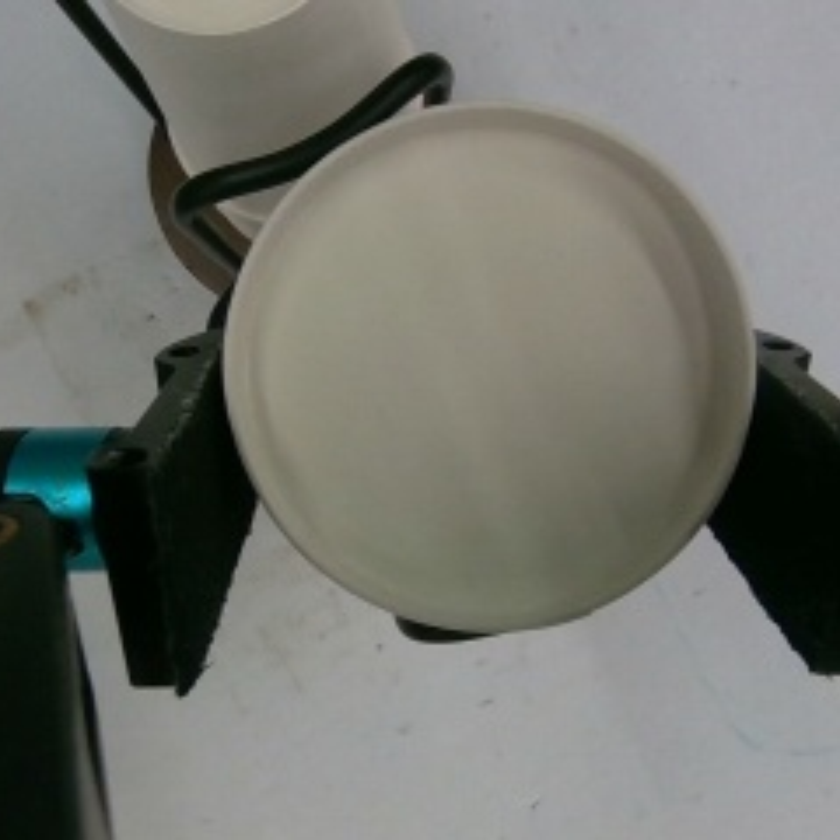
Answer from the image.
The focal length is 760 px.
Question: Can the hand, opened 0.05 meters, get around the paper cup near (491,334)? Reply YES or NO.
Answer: NO

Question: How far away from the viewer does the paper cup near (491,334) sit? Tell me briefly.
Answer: The camera is 0.092 meters from the paper cup near (491,334).

